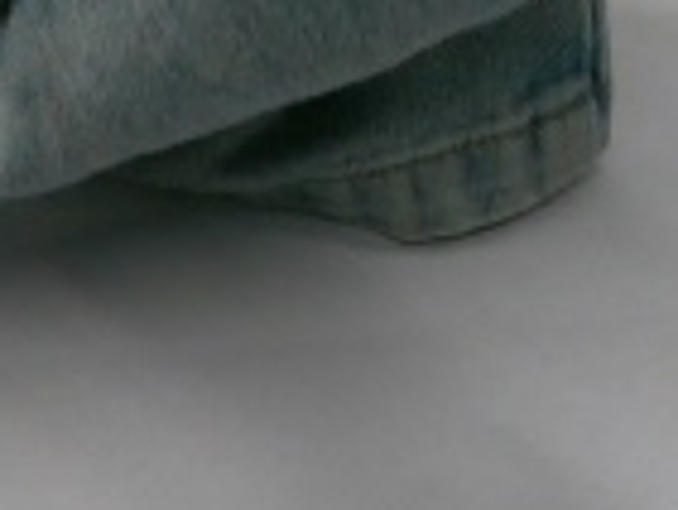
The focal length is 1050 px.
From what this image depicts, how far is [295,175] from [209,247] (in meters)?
0.026

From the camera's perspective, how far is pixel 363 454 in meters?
0.188

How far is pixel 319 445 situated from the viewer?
7.45 inches

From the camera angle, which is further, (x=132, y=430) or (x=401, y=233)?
(x=401, y=233)

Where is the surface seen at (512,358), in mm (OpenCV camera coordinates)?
(31, 20, 202)

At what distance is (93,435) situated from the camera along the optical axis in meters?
0.192

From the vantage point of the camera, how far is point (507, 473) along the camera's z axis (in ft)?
0.605

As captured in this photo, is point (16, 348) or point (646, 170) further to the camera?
point (646, 170)

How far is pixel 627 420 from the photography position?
0.628 ft

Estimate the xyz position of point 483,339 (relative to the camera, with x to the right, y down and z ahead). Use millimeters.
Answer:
(26, 16, 205)

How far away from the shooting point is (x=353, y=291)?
0.215 meters

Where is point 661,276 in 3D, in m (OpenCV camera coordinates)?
(0.059, 0.005, 0.215)

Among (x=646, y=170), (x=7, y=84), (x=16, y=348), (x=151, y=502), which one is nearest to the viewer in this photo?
(x=7, y=84)

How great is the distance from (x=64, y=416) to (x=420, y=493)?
6.8 cm

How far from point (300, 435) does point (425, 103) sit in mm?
67

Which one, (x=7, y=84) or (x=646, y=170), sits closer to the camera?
(x=7, y=84)

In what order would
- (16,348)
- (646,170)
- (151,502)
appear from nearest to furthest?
(151,502), (16,348), (646,170)

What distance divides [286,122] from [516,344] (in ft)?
0.203

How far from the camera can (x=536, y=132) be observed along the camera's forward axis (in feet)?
0.707

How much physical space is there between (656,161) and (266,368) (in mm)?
96

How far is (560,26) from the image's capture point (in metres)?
0.208

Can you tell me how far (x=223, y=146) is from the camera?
0.705 ft

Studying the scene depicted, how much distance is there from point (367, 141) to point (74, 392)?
75mm
